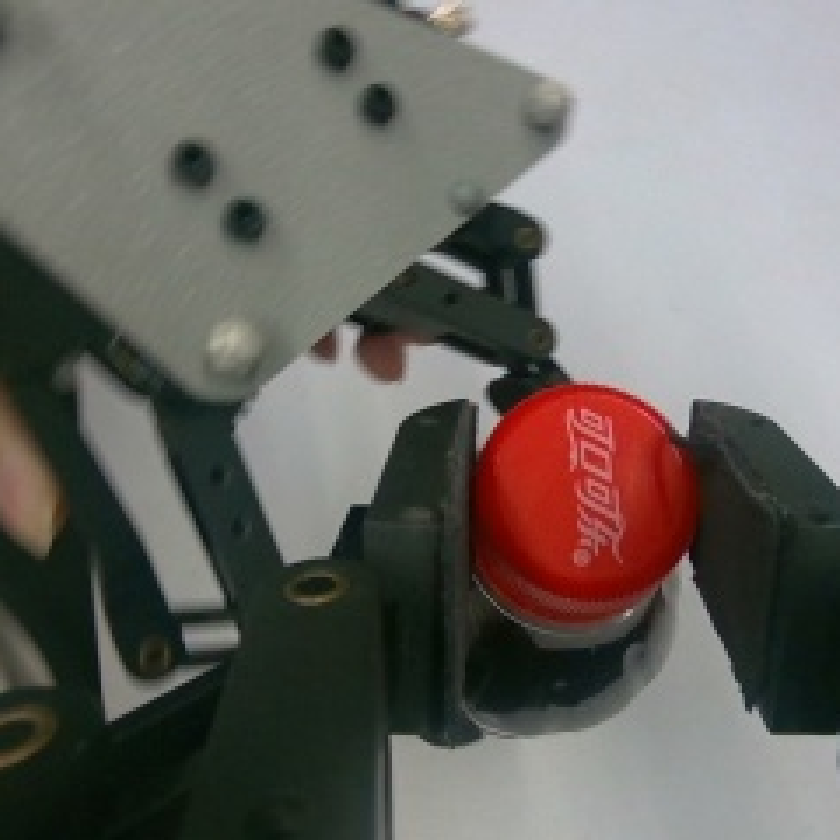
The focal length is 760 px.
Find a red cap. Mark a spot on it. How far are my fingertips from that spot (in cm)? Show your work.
Where the fingertips would meet: pixel (573, 463), depth: about 11.2 cm
Red cap: pixel (582, 481), depth: about 9.1 cm
Ahead = object depth - fingertip depth = 9.1 - 11.2 = -2.1 cm
Right of the fingertips: about -0.1 cm
Down from the fingertips: about 0.1 cm
Total distance = sqrt(ahead^2 + right^2 + down^2) = sqrt((-2.1)^2 + (-0.1)^2 + 0.1^2) = 2.1 cm
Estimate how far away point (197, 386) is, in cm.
7.9
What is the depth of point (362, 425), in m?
0.323
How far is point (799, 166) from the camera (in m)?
0.386
